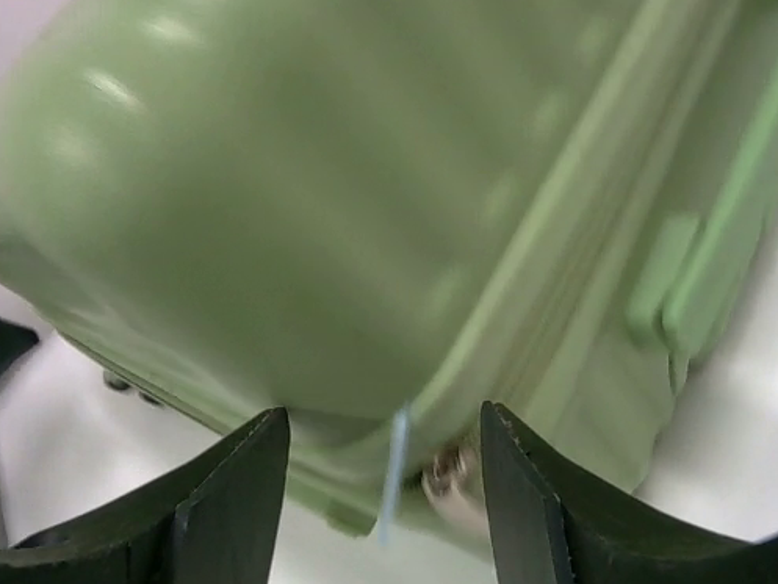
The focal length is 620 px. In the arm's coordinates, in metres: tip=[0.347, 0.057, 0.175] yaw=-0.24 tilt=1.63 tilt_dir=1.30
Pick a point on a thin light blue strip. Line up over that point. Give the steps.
Thin light blue strip: at (395, 468)
Going straight down, the gripper lands at: (413, 447)
Offset right in the image ~ -0.009 m
Offset up in the image ~ 0.001 m
Image right, in the arm's axes = (cos(yaw), sin(yaw)) = (cos(-0.24), sin(-0.24)) = (0.971, -0.238)
Image up, in the arm's axes = (-sin(yaw), cos(yaw)) = (0.238, 0.971)
Move = offset right * image right + offset up * image up = -0.009 * (0.971, -0.238) + 0.001 * (0.238, 0.971) = (-0.009, 0.003) m
New position = tip + move = (0.347, 0.057) + (-0.009, 0.003) = (0.338, 0.060) m
Distance to move = sqrt((-0.009)**2 + 0.003**2) = 0.009 m
Already lined up (within 0.02 m)? 0.009 < 0.02, so yes
